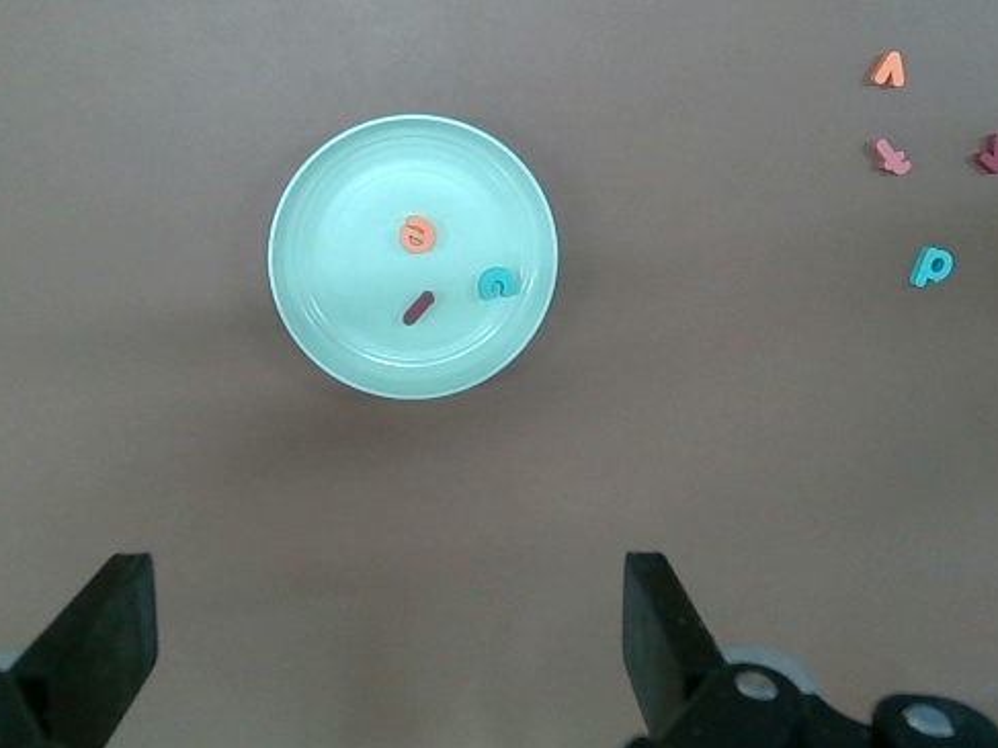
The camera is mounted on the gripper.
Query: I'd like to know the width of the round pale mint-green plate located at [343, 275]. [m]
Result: 0.197 m
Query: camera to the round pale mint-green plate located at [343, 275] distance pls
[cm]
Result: 56.2 cm
